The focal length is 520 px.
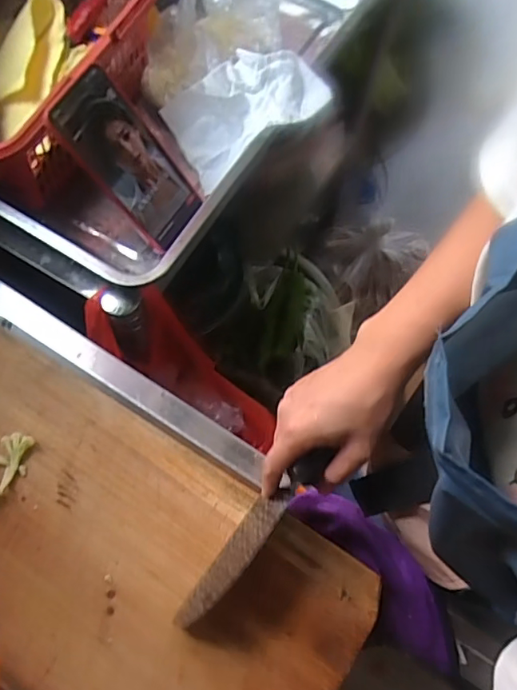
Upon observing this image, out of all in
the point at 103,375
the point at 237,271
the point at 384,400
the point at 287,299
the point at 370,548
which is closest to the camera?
the point at 384,400

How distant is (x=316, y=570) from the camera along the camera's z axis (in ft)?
1.354

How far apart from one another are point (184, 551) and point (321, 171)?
3.040ft

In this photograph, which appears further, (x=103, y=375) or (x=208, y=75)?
(x=208, y=75)

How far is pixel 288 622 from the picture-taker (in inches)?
15.52

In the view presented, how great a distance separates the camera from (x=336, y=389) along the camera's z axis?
361mm

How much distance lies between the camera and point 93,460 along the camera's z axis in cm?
44.0

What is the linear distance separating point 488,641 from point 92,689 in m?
0.335

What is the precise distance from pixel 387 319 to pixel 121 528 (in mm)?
272

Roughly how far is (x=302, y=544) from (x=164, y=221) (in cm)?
34.1

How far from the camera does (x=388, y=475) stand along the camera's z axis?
39.3cm

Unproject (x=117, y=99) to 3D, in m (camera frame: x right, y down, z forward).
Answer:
(-0.127, -0.214, 0.496)

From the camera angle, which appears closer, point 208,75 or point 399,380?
point 399,380

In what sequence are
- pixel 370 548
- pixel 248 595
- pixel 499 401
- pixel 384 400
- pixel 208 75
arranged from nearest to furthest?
pixel 499 401, pixel 384 400, pixel 248 595, pixel 370 548, pixel 208 75

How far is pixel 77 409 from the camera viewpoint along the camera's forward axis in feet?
1.504

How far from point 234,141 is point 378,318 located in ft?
0.992

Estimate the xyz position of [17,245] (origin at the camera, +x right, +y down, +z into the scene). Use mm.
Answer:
(-254, -102, 548)

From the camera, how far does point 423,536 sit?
15.26 inches

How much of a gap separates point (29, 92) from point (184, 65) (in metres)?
0.176

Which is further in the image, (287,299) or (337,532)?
(287,299)

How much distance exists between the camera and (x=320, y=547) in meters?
0.421

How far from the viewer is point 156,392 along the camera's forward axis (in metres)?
0.490

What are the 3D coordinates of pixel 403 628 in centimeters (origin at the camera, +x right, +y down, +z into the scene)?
(12.6, 24.6, 42.5)
